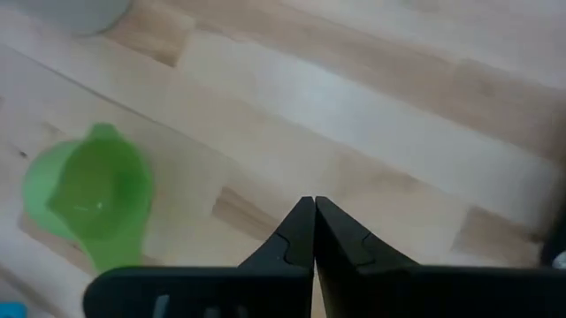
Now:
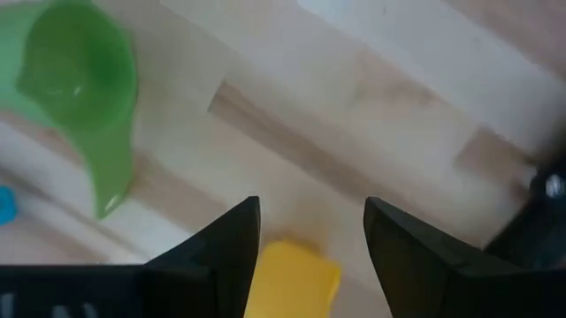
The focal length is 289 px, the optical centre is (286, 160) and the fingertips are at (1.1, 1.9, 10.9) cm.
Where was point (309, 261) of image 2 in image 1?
out of view
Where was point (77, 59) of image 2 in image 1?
[104, 180]
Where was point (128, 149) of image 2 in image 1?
[138, 253]
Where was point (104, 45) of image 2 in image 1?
[127, 167]
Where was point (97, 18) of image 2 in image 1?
[125, 147]
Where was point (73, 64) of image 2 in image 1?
[100, 184]
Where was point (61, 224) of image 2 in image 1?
out of view
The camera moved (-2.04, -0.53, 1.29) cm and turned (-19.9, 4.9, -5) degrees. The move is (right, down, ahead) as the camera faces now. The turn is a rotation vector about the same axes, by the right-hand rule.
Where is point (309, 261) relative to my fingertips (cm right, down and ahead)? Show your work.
In image 1: out of view, so can't triangulate
Depth by eye ≈ 19.9 cm
Right of the camera = (x - centre x) * depth / focal length = (309 - 286) * 19.9 / 289 = 1.6 cm
Down from the camera = (y - centre y) * depth / focal length = (261 - 160) * 19.9 / 289 = 7.0 cm
Offset = (right, down, depth) - fingertips = (1.6, 7.0, 19.9) - (1.1, 1.9, 10.9) = (0.5, 5.1, 9.0) cm
Between the fingers? no
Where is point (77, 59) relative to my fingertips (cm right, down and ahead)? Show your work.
In image 1: (104, 180)
Lens distortion: small
With the camera's turn undone = (104, 180) rotated by (19.9, -4.9, 5) degrees = (60, 56)
Parallax in x = 60 - 77 = -17 px
Pixels from centre = 60 - 286 = -226 px
Depth = (focal length * move right - pixels from centre * move ahead) / parallax = (289 * (-2.04) - (-226) * 1.29) / (-17) = (-589.56 - (-291.54)) / (-17) = -298.02 / (-17) = 17.5 cm
Right of the camera ≈ -12.9 cm
Down from the camera ≈ -6.2 cm
Offset = (right, down, depth) - fingertips = (-12.9, -6.2, 17.5) - (1.1, 1.9, 10.9) = (-14.0, -8.1, 6.6) cm
Between the fingers? no
